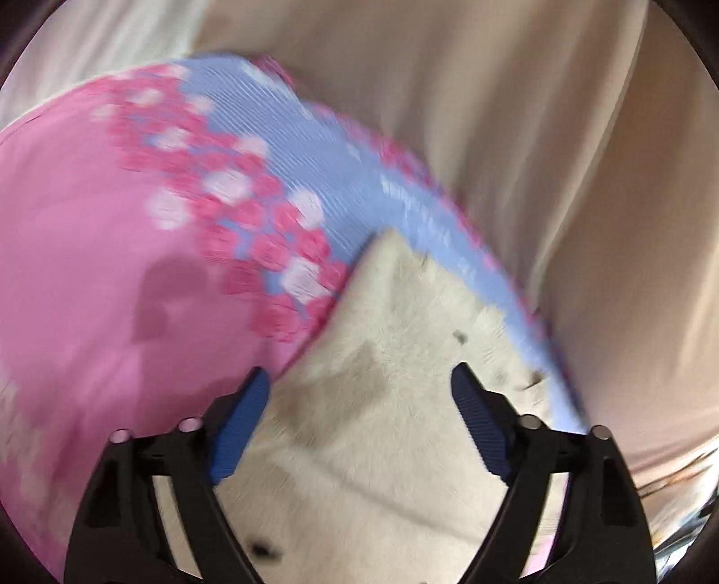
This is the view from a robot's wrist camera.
Is the separation between the spot at 443,250 and the camera under 21 cm? (Y/N) N
Is it the spot at 388,208 or the spot at 336,366 that's closer to the camera? Use a full sentence. Of the spot at 388,208 and the spot at 336,366, the camera is closer to the spot at 336,366.
Note to self: check how much farther the spot at 410,366 is from the camera than the spot at 339,361. Use a full sentence. Relative to the camera, the spot at 410,366 is deeper than the spot at 339,361 by 3.5 cm.
Looking at this photo, what's the depth of the spot at 518,255? Tell me briefly. The depth at the spot at 518,255 is 41.9 cm.
From this vantage point, how far off is the spot at 164,114? Use a full sentence. The distance from the camera to the spot at 164,114 comes out to 19.5 cm.
How far apart are the spot at 518,255 and the spot at 164,114 in real space, point to point? Use a full sentence. Between the spot at 518,255 and the spot at 164,114, the distance is 55.2 cm.
